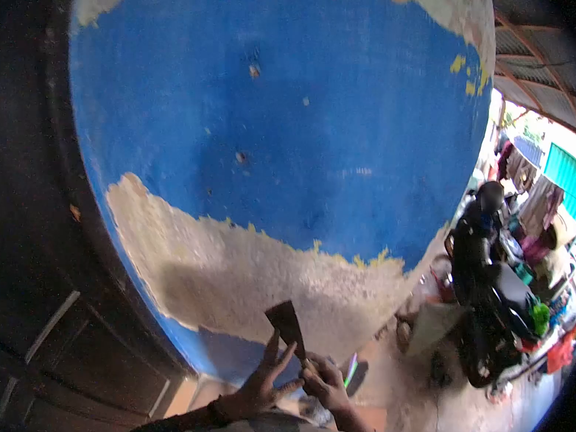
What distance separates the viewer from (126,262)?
1.426 ft

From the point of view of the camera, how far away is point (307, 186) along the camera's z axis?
0.262 metres

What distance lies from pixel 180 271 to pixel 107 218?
195 millimetres

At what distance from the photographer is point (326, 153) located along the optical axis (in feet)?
0.767

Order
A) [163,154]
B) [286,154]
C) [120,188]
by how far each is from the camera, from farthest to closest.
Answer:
[120,188]
[163,154]
[286,154]

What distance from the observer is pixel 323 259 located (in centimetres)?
32.1

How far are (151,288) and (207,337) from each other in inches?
9.69

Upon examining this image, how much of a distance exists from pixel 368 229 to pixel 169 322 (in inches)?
27.31

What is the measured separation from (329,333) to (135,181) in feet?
1.583

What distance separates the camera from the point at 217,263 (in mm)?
375

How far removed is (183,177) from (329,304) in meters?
0.317

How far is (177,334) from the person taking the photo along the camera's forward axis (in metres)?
0.692

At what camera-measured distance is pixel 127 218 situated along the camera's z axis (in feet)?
1.198

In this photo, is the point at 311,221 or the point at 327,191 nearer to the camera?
the point at 327,191

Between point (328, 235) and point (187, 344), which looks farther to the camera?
point (187, 344)

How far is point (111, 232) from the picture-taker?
14.91 inches

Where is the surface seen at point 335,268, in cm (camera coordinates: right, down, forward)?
(7.1, 7.8, 32.7)

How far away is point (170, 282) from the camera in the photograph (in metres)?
0.467

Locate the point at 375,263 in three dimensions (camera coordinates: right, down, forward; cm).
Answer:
(12.8, 6.9, 30.8)

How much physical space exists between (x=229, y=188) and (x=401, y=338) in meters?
1.684

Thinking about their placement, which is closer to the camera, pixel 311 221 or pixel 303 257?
pixel 311 221

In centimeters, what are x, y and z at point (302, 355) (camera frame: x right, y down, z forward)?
(3.2, 25.1, 35.4)

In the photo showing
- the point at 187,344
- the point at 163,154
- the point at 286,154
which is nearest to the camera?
the point at 286,154
